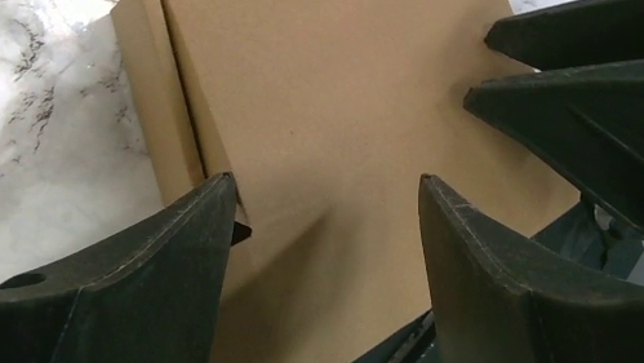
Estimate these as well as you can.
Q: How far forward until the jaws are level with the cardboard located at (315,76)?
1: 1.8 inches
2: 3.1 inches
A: 1
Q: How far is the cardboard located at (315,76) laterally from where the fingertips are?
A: 0.2 inches left
